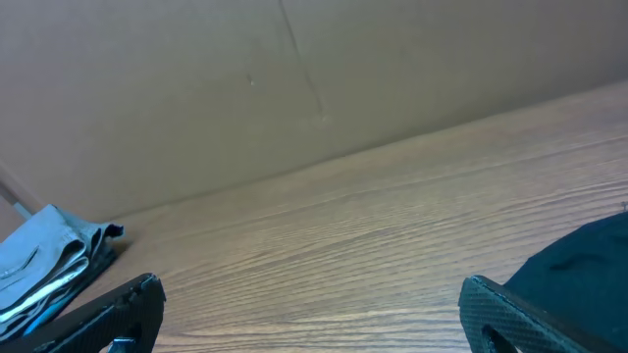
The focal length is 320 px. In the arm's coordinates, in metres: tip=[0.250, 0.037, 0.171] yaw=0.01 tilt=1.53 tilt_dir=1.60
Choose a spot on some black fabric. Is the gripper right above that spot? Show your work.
Black fabric: pixel (570, 279)
Spot straight below the gripper: below the image
Error right in the image ≈ 0.152 m
Error up in the image ≈ 0.118 m
Image right, in the arm's axes = (cos(yaw), sin(yaw)) = (cos(0.01), sin(0.01)) = (1.000, 0.010)
Image up, in the arm's axes = (-sin(yaw), cos(yaw)) = (-0.010, 1.000)
Move = error right * image right + error up * image up = 0.152 * (1.000, 0.010) + 0.118 * (-0.010, 1.000) = (0.151, 0.120) m
Target = tip + move = (0.250, 0.037) + (0.151, 0.120) = (0.401, 0.157) m
Length of the move = sqrt(0.151^2 + 0.120^2) = 0.193 m
Lined up (within 0.02 m)? 0.193 >= 0.02, so no
